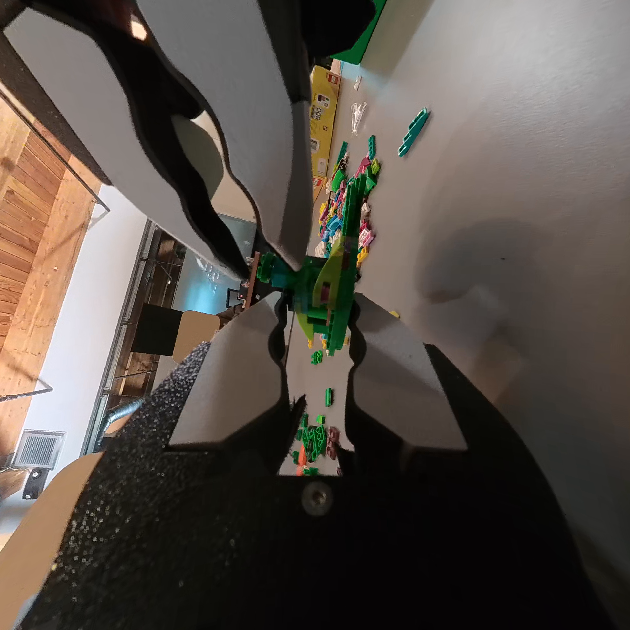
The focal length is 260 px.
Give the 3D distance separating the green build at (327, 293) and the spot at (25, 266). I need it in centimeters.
463.0 centimeters
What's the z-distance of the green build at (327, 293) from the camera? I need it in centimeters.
10.8 centimeters
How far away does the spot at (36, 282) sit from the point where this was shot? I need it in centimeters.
322.8 centimeters
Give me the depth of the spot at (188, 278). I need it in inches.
152.3 inches
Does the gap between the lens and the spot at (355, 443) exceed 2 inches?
yes
